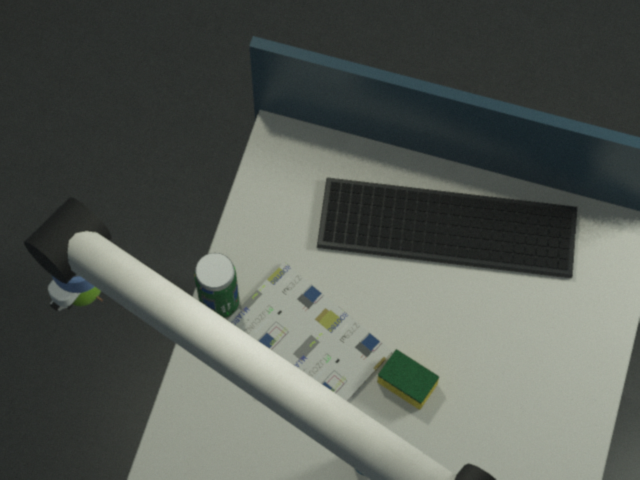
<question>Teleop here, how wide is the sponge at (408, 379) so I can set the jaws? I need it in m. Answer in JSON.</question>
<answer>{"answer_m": 0.06}</answer>
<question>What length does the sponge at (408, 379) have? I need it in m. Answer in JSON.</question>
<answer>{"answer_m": 0.09}</answer>
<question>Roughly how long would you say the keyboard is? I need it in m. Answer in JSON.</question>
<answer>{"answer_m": 0.43}</answer>
